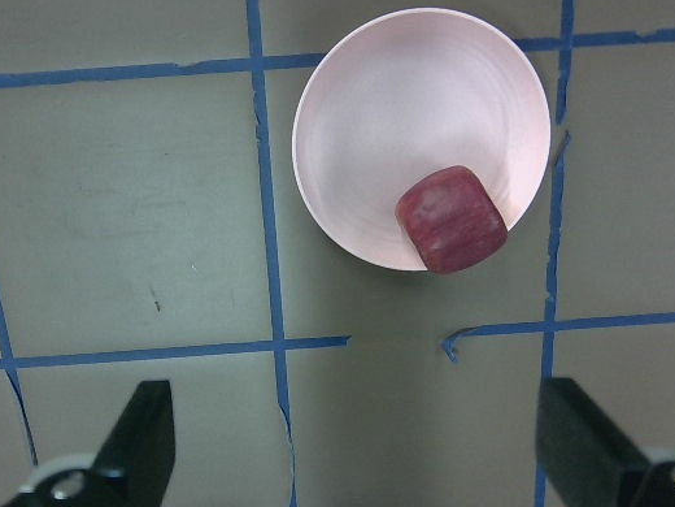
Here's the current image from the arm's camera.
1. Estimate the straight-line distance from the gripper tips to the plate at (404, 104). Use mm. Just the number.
353
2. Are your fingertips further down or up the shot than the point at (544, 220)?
down
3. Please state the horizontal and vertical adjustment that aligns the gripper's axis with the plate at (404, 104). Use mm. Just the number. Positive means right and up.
(54, 80)
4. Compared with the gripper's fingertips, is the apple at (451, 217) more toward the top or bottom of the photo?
top
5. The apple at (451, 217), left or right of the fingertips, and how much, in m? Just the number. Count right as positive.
0.08
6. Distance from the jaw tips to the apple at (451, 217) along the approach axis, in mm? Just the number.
277
